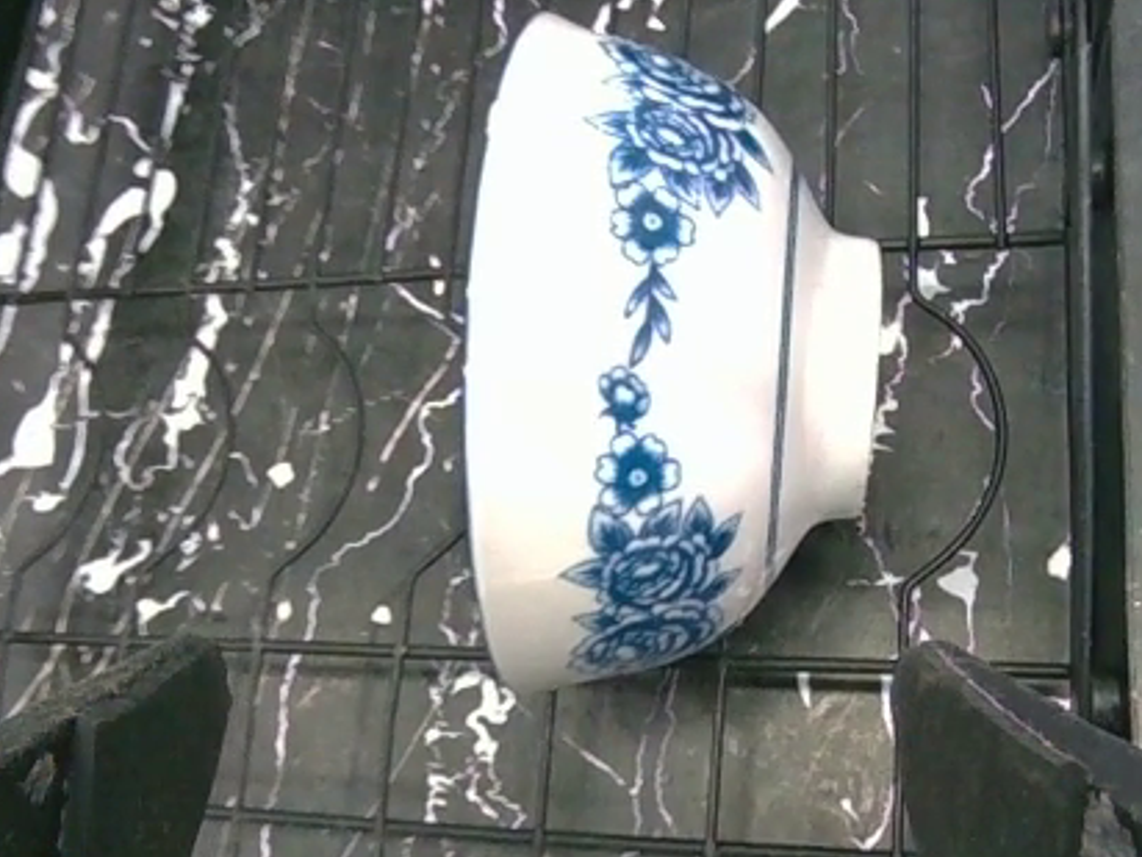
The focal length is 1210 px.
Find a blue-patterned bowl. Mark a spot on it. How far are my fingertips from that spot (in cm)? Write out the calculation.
Where the fingertips would meet: at (551, 668), depth ≈ 14.9 cm
Blue-patterned bowl: at (674, 303), depth ≈ 16.5 cm
Forward = object depth - fingertip depth = 16.5 - 14.9 = 1.6 cm
Right of the fingertips ≈ 1.6 cm
Down from the fingertips ≈ -4.8 cm
Total distance = √(forward² + right² + down²) = √(1.6² + 1.6² + (-4.8)²) = 5.3 cm
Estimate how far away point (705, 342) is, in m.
0.167
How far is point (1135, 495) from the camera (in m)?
0.252
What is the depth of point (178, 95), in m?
0.351
